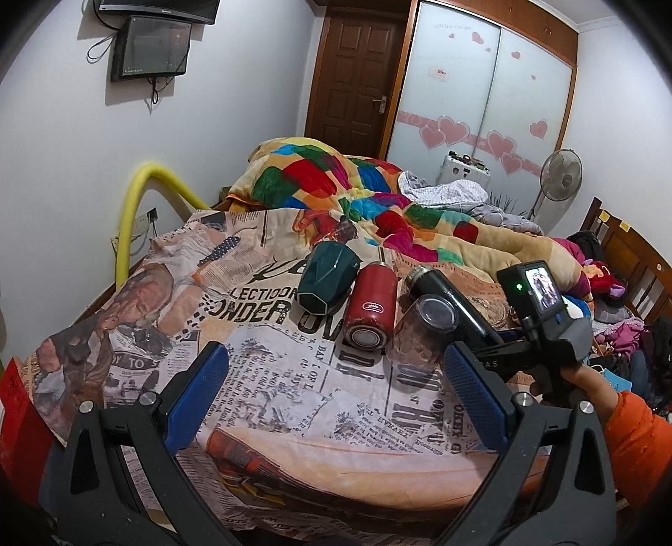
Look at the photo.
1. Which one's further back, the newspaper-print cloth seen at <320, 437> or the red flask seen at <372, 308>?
Farther: the red flask
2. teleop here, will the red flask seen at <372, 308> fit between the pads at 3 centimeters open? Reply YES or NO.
NO.
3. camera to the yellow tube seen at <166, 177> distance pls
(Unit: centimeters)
100.7 centimeters, roughly.
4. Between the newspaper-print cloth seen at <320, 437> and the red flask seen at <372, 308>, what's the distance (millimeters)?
151 millimeters
